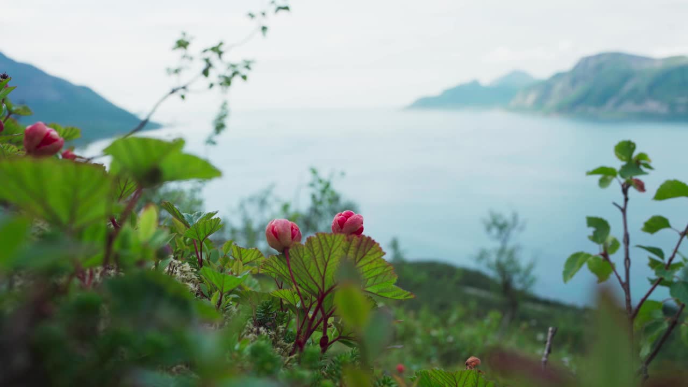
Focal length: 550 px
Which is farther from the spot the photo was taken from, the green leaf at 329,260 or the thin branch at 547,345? My answer is the thin branch.
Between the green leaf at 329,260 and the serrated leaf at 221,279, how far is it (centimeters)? roughly 6.2 centimeters
